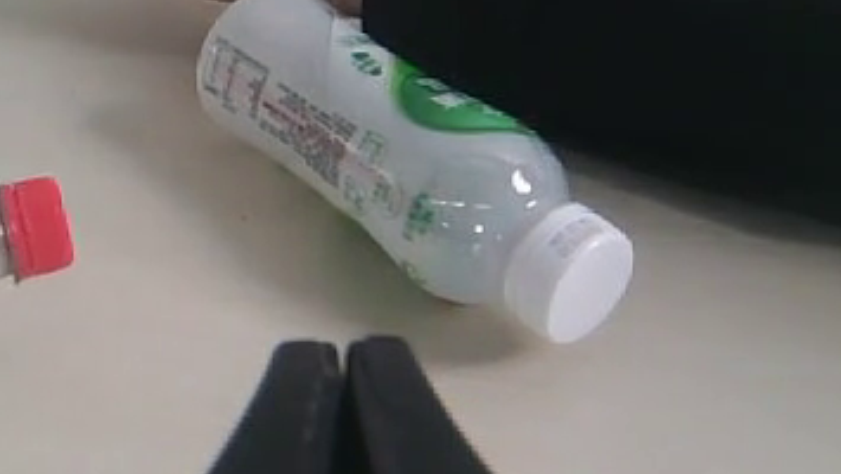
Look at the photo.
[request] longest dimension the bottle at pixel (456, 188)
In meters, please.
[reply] It's about 0.173 m long.
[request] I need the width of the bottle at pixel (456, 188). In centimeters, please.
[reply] 5.4 cm, roughly.
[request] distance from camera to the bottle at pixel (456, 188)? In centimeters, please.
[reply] It's roughly 35.6 cm from the lens.
